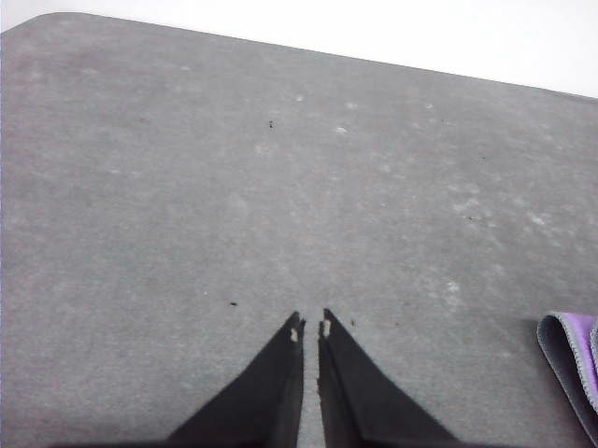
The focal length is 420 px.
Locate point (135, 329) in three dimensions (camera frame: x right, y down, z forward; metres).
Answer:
(-0.096, 0.058, 0.232)

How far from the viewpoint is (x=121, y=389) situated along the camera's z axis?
20.5 cm

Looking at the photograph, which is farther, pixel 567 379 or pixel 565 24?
pixel 565 24

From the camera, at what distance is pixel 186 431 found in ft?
0.229

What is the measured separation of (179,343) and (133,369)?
1.01 inches

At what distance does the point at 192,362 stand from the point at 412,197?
0.245 m

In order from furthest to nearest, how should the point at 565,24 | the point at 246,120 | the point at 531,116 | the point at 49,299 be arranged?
the point at 565,24, the point at 531,116, the point at 246,120, the point at 49,299

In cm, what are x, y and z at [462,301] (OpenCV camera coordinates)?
(10.4, 5.4, 29.1)

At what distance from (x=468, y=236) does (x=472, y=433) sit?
17.4 centimetres

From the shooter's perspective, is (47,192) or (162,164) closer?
(47,192)

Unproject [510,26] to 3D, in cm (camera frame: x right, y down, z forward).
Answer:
(30.9, -30.6, 66.2)

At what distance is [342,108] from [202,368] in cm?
38.1

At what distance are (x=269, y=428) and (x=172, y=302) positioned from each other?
0.638ft

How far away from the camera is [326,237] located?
321mm

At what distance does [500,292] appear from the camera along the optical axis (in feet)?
0.998

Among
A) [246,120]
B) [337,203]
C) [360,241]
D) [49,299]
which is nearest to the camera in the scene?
[49,299]

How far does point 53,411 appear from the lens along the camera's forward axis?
0.628 feet

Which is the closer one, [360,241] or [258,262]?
[258,262]

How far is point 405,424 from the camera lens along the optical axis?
7.2 centimetres

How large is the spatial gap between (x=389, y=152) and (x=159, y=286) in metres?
0.283

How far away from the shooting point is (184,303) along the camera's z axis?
25.0cm

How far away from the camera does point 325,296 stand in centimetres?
27.3

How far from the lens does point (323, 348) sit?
10.2cm
